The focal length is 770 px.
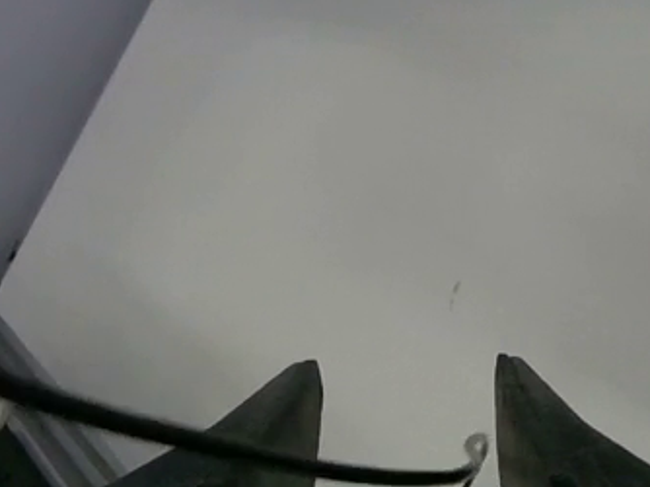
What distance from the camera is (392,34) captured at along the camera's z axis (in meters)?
0.454

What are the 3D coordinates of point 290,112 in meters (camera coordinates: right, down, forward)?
(-0.020, -0.082, 0.494)

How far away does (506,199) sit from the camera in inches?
14.00

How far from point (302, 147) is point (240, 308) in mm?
103

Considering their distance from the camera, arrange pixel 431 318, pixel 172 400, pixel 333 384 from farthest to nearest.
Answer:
pixel 172 400
pixel 333 384
pixel 431 318

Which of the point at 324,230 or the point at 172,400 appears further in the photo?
the point at 172,400

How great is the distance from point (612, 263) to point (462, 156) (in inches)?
4.14

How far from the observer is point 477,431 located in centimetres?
32.3

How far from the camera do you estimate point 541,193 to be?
344 millimetres

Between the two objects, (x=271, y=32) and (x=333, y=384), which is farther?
(x=271, y=32)

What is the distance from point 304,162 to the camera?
1.528 ft

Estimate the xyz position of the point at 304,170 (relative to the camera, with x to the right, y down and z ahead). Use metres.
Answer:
(-0.011, -0.043, 0.463)

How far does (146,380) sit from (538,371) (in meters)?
0.274

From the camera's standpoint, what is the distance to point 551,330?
316 millimetres

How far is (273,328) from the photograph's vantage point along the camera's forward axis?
0.434 metres

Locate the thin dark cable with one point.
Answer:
(197, 439)

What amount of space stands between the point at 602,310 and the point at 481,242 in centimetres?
7.2

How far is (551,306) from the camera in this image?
320 millimetres
